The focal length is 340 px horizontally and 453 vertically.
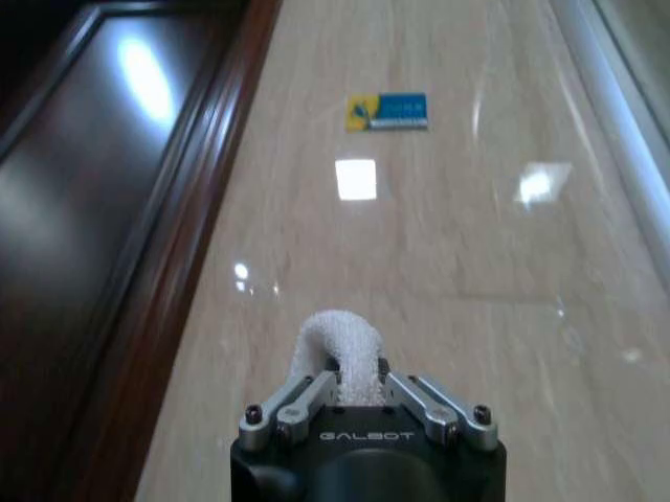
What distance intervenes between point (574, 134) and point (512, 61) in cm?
14.8

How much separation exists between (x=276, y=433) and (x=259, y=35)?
0.61 metres

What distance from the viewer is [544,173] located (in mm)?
426

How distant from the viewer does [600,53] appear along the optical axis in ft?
1.54

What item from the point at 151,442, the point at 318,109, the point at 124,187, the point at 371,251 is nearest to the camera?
the point at 151,442

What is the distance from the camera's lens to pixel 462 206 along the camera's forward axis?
16.38 inches

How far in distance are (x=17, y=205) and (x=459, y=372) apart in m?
0.83

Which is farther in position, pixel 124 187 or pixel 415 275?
pixel 124 187

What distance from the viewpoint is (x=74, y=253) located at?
0.59 meters

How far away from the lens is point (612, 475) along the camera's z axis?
0.27 m

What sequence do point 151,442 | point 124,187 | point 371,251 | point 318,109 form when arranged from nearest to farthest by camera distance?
1. point 151,442
2. point 371,251
3. point 318,109
4. point 124,187

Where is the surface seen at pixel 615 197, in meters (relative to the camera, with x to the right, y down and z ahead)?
(0.328, -0.054, 0.398)

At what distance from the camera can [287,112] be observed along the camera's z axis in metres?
0.54

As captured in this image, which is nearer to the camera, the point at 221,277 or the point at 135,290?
the point at 221,277

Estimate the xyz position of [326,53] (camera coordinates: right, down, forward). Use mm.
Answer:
(-22, -275, 606)

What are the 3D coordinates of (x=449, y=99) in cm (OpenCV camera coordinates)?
(16.9, -18.0, 51.2)

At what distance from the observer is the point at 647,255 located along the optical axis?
35.9cm

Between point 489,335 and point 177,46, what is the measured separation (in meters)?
0.91

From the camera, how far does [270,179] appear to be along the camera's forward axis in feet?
1.56

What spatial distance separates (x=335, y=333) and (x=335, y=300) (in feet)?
0.55

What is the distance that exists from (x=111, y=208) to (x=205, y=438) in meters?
0.47

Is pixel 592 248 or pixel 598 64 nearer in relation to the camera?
pixel 592 248

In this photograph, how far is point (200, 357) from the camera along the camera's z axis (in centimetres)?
36.3
